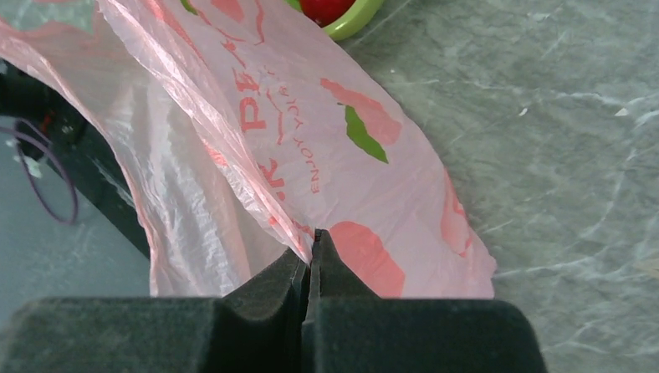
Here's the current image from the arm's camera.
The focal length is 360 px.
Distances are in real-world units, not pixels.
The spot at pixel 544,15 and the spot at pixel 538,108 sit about 8 centimeters from each other.
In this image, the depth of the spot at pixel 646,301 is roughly 30 centimeters.
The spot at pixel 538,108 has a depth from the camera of 33 centimeters.
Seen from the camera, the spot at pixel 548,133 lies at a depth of 32 centimeters.
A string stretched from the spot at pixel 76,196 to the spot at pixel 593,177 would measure 66 centimeters.
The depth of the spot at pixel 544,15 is 32 centimeters.
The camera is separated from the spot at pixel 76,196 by 55 centimeters.
